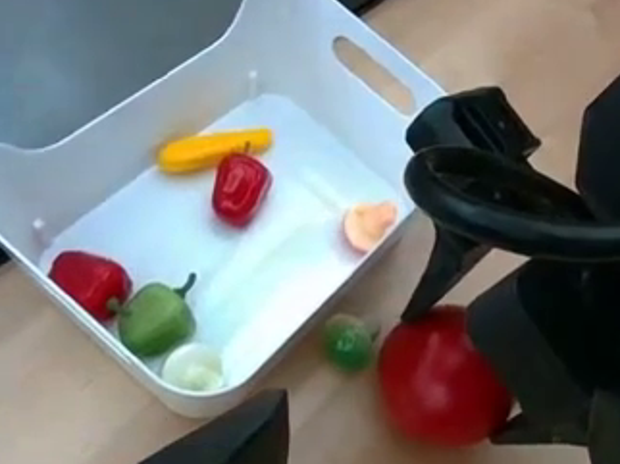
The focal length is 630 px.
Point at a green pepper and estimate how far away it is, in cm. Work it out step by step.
Pixel: (351, 334)
Edge pixels: (344, 370), (353, 317)
Size in pixels = √((353 - 344)² + (370 - 317)²) = 54 px
Physical size ≈ 2.8 cm
Depth = focal length × physical size / size in pixels = 630 × 2.8 / 54 = 32.7 cm
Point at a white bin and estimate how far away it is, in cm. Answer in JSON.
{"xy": [72, 195], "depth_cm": 30.0}
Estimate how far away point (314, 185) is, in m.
0.362
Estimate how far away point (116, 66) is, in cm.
125.8
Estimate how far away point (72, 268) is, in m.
0.284
